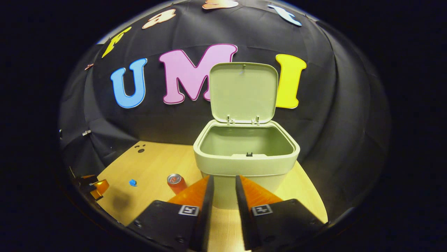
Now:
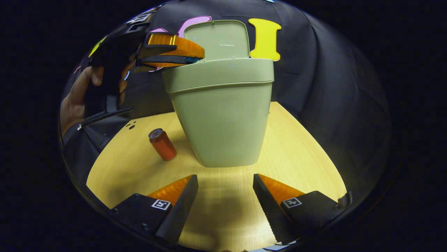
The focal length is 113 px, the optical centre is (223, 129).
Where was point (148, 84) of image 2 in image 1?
[163, 114]
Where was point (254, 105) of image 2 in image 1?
[272, 185]
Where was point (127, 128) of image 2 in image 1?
[136, 150]
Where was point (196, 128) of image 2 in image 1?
[219, 194]
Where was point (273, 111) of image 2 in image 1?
hidden
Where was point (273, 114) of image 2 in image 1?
hidden
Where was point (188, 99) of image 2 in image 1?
[218, 179]
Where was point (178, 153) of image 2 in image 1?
hidden
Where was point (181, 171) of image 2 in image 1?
hidden
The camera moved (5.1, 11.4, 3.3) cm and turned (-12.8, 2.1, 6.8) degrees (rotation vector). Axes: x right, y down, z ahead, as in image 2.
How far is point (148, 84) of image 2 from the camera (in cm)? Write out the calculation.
In image 1: (163, 114)
Lens distortion: too large to triangulate
Estimated depth ≈ 46.4 cm
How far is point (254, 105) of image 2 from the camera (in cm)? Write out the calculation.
In image 1: (272, 185)
Lens distortion: too large to triangulate
Estimated depth ≈ 17.5 cm
